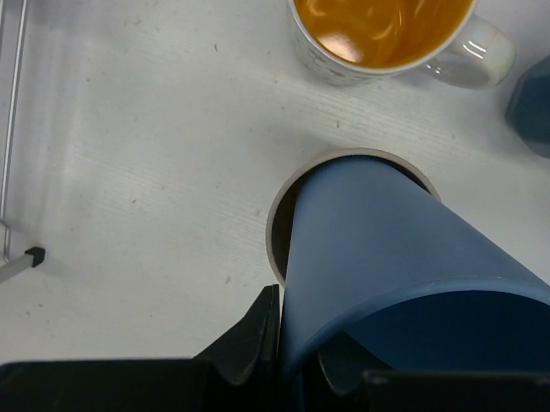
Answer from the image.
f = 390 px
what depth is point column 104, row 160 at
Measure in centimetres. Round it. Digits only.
32
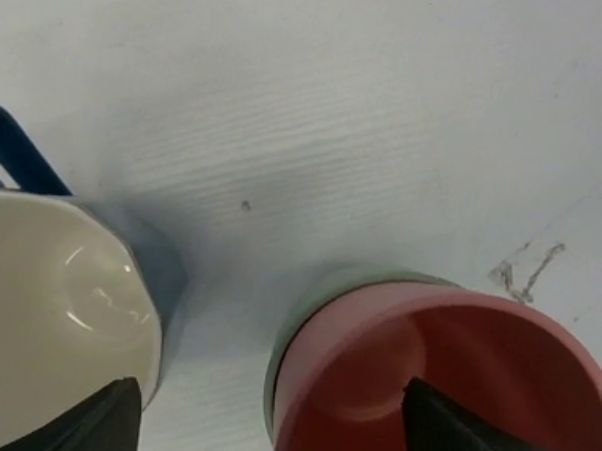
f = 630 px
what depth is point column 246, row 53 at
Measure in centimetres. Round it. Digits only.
28
